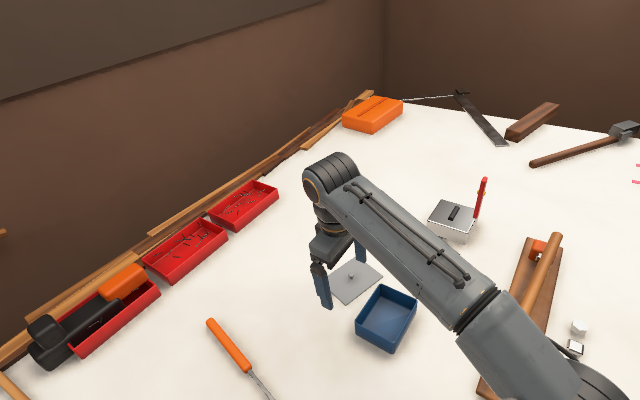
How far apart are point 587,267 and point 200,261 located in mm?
1056

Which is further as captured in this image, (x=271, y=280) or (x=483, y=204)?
(x=483, y=204)

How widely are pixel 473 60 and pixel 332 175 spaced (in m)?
2.06

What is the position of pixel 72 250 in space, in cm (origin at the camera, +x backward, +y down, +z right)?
(-112.2, 16.5, -81.0)

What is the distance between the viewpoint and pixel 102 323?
853 millimetres

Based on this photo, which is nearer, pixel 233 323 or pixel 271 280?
pixel 233 323

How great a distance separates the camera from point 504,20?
6.392 ft

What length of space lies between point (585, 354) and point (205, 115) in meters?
1.39

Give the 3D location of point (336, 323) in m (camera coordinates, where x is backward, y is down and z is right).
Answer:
(-0.823, 0.297, 0.040)

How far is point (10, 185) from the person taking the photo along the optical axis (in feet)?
3.09

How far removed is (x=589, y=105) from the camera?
1.93 metres

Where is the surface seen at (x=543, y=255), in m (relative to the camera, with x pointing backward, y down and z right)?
(-0.833, 0.135, 0.543)

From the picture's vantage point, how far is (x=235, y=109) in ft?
4.95

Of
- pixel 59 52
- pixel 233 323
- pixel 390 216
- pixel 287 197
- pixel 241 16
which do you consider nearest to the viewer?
pixel 390 216

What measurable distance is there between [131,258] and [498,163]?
131.8 cm

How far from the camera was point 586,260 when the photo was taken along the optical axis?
903 mm

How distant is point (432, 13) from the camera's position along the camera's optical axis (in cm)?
214.2

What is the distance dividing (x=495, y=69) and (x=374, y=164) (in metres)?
1.31

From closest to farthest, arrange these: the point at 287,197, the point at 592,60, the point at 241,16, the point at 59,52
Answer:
the point at 59,52, the point at 287,197, the point at 241,16, the point at 592,60

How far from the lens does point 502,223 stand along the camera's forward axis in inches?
41.01

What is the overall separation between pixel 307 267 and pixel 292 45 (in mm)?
1191

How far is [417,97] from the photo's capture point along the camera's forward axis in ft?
6.11

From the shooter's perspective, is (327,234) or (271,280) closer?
(327,234)
